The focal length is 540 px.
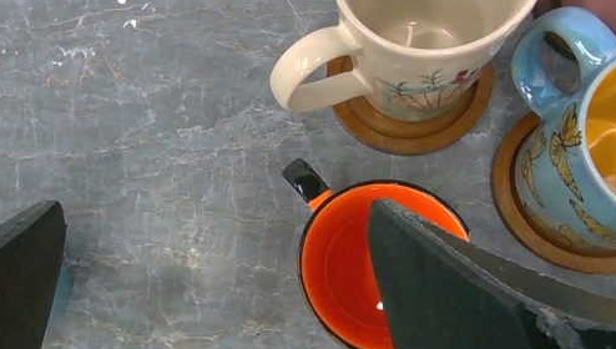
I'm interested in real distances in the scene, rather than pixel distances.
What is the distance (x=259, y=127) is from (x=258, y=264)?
0.325 ft

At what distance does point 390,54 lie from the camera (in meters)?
0.250

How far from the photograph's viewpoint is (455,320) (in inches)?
4.01

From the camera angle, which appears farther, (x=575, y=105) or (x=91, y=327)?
(x=91, y=327)

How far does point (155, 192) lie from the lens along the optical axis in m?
0.395

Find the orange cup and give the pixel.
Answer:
(362, 266)

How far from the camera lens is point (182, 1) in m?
0.422

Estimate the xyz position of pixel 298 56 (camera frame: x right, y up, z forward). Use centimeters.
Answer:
(-0.5, 5.8, 26.4)

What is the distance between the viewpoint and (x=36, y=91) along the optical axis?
0.422 m

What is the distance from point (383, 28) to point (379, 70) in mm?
97

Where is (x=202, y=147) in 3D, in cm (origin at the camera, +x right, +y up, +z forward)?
(-8.0, 2.0, 39.7)

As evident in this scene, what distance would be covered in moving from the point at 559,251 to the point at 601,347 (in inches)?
12.16

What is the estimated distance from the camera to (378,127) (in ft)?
1.232

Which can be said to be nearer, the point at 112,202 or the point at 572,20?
the point at 572,20

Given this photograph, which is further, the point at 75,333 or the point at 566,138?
the point at 75,333

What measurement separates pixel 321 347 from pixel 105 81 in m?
0.260

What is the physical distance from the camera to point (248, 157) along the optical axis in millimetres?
392

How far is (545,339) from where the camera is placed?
0.076 metres
